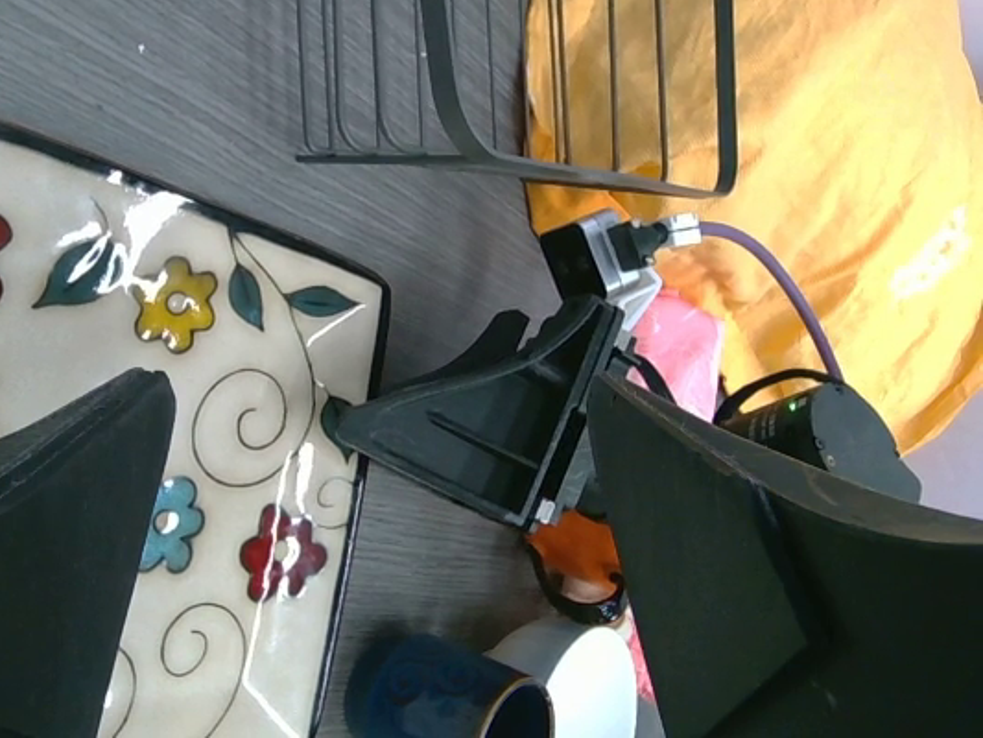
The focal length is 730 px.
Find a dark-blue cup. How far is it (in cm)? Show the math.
Location: (415, 687)
Edge pixels: (349, 686), (543, 686)
Span in pixels = 543 - 349 = 194 px
Physical span ≈ 9.0 cm
Distance = focal length × physical span / span in pixels = 730 × 9.0 / 194 = 33.9 cm
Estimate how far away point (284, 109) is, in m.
0.314
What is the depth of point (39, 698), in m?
0.093
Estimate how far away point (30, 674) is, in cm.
9.1
